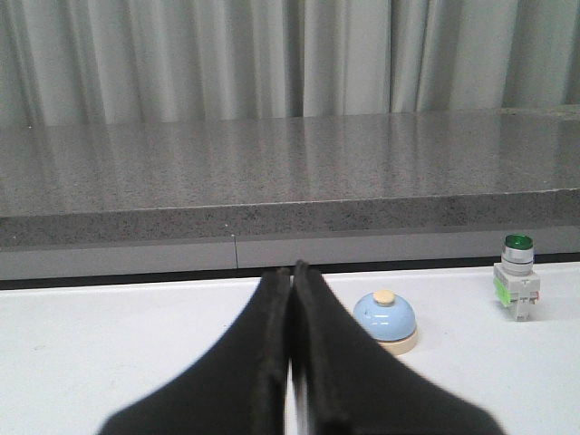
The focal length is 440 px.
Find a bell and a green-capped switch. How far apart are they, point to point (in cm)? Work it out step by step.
Bell: at (385, 322), depth ~ 40.2 cm
Green-capped switch: at (517, 276), depth ~ 43.1 cm
Gap in the image plane ~ 13.7 cm
Depth gap = 43.1 - 40.2 = 2.9 cm
Distance = sqrt(gap in the image plane**2 + depth gap**2) = sqrt(13.7**2 + 2.9**2) = 14.0 cm
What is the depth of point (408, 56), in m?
1.069
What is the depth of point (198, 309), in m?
0.485
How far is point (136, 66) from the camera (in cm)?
109.3
